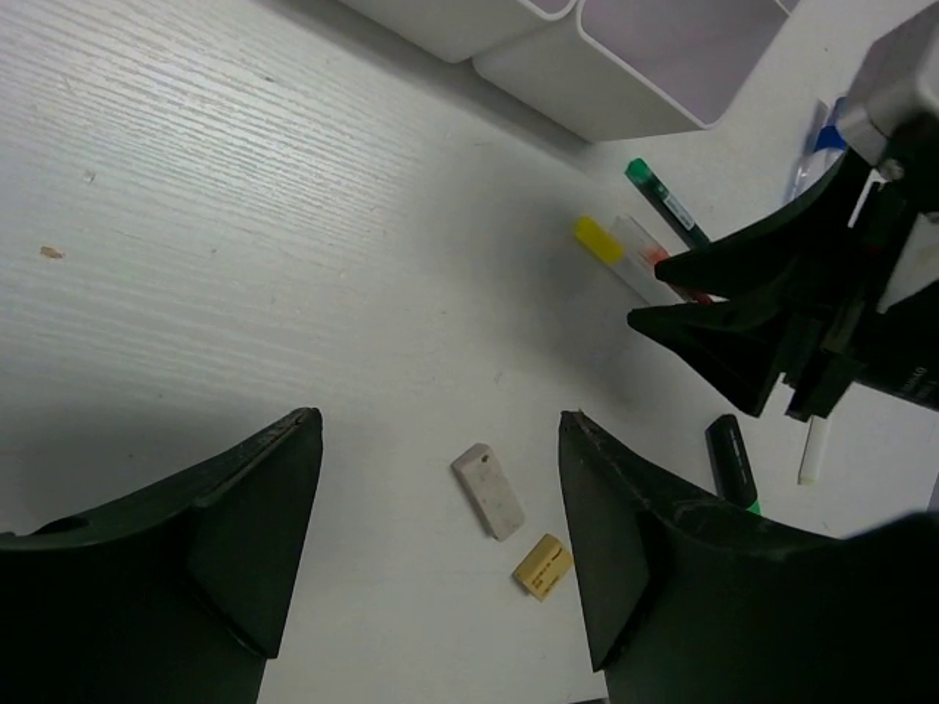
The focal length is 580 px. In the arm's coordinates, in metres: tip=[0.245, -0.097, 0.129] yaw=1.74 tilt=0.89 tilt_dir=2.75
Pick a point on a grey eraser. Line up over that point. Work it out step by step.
Grey eraser: pixel (477, 468)
Going straight down, the gripper lands at: (296, 357)
Error right in the image ≈ 0.086 m
Error up in the image ≈ -0.064 m
Image right, in the arm's axes = (cos(yaw), sin(yaw)) = (cos(1.74), sin(1.74)) = (-0.168, 0.986)
Image up, in the arm's axes = (-sin(yaw), cos(yaw)) = (-0.986, -0.168)
Move = error right × image right + error up × image up = 0.086 × (-0.168, 0.986) + (-0.064) × (-0.986, -0.168) = (0.049, 0.096) m
Goal = tip + move = (0.245, -0.097) + (0.049, 0.096) = (0.294, -0.001) m
Length of the move = √(0.049² + 0.096²) = 0.108 m
Lined up before the move (within 0.02 m)? 0.108 ≥ 0.02, so no
